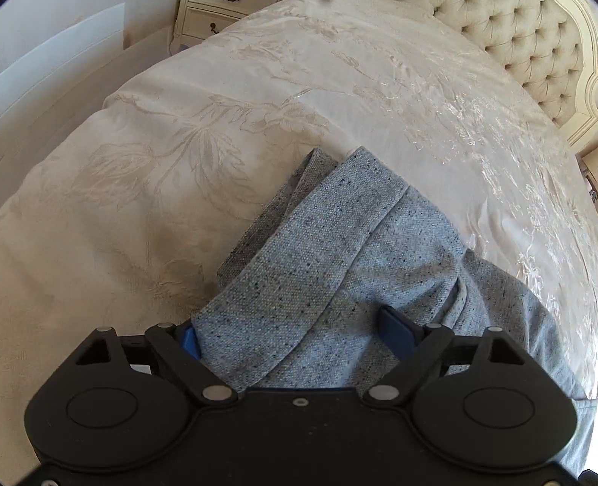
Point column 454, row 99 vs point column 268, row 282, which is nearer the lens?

point column 268, row 282

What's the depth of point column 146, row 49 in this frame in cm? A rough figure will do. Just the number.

85

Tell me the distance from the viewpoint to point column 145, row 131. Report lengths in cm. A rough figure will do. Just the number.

15

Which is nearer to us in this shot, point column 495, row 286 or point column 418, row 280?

point column 418, row 280

